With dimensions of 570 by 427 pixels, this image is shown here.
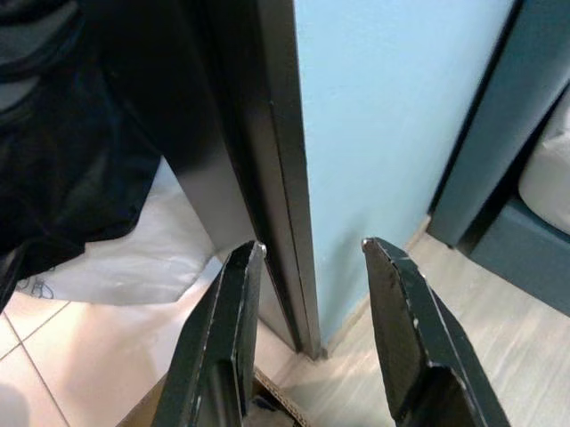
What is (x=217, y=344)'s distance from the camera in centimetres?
6.9

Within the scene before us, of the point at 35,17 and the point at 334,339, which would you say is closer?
the point at 35,17

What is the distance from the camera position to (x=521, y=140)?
1.971 feet

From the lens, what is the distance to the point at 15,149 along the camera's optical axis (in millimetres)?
375

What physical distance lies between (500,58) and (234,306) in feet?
1.984

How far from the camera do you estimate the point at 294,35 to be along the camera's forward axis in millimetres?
172

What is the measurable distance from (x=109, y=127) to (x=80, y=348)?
25.65 inches

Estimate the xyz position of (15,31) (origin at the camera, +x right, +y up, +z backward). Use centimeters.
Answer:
(-22.6, 14.8, -30.1)

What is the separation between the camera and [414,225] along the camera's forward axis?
84.1 cm

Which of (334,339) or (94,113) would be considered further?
(334,339)

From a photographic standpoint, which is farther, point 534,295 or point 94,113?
point 534,295

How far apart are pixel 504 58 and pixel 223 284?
0.596 metres

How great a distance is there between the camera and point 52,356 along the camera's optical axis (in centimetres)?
81.9

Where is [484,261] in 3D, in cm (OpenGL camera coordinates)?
(47.4, -12.3, -87.2)

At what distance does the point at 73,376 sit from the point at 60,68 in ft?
2.347

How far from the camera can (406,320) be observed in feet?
0.247

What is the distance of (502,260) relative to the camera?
82.4 cm
